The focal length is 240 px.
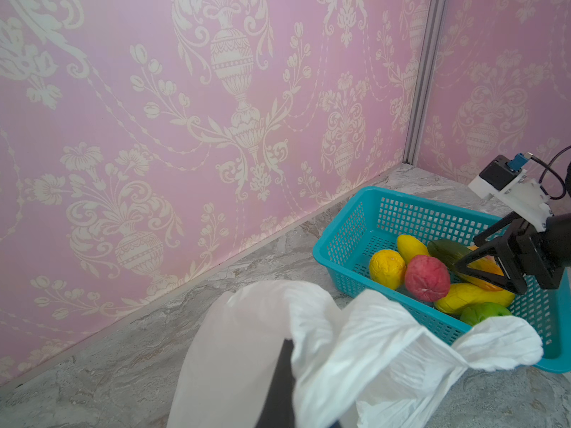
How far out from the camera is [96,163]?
0.414 meters

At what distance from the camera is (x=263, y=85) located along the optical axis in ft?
1.663

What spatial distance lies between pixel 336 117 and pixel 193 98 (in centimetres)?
37.2

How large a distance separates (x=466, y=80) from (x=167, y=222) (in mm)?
883

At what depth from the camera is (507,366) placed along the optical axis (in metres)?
0.122

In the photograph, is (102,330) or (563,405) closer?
(563,405)

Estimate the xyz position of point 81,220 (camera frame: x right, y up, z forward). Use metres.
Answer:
(-0.352, -0.011, 0.437)

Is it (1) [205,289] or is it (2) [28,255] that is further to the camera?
(1) [205,289]

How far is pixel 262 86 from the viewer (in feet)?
1.666

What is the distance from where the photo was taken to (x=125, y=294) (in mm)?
536

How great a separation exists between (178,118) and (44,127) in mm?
179

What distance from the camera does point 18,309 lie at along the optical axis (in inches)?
17.42

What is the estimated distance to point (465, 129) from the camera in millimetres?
723

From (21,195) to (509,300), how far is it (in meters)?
0.789

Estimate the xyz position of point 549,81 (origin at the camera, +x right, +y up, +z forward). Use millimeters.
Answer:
(630, 297, 530)

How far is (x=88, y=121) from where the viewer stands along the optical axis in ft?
1.268

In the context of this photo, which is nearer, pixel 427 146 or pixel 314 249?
pixel 314 249

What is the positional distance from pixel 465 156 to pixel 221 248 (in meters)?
0.810

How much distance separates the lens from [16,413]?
0.422 metres

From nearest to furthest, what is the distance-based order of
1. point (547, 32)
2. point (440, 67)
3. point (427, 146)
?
1. point (547, 32)
2. point (440, 67)
3. point (427, 146)

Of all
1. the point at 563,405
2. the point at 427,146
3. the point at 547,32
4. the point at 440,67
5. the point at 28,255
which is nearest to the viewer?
the point at 563,405

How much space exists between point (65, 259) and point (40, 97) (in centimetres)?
25.2

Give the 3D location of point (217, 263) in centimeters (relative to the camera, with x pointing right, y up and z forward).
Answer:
(-17.3, -11.8, 63.5)
